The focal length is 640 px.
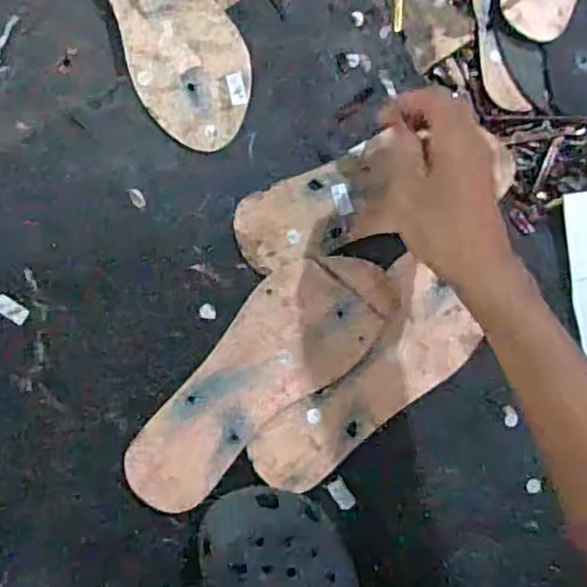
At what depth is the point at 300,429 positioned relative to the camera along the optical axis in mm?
515

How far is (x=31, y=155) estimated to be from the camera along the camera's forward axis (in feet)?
1.513

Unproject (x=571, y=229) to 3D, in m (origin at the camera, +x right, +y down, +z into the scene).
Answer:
(0.233, -0.057, 0.554)

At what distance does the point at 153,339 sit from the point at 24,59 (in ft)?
0.763

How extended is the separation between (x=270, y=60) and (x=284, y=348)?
0.223 metres

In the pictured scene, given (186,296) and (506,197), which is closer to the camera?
(186,296)

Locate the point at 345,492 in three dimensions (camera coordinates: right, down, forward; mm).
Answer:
(39, 149, 527)

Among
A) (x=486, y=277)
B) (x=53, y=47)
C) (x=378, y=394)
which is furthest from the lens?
(x=378, y=394)

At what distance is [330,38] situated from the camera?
1.614ft

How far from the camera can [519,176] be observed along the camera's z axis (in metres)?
0.545

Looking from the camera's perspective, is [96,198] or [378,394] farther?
[378,394]

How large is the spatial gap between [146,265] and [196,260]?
0.038 metres

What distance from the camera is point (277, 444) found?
1.679ft

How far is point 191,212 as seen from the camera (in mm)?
485

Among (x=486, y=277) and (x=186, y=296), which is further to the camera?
(x=186, y=296)

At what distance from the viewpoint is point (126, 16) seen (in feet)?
1.501

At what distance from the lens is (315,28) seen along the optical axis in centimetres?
48.8

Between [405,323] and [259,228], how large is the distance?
0.140 metres

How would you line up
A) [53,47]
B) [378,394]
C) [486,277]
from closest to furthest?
[486,277] → [53,47] → [378,394]

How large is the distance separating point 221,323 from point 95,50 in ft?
0.753

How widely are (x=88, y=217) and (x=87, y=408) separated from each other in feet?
0.465

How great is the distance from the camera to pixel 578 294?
1.845 ft

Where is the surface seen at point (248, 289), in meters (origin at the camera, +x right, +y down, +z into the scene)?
(-0.035, -0.005, 0.496)
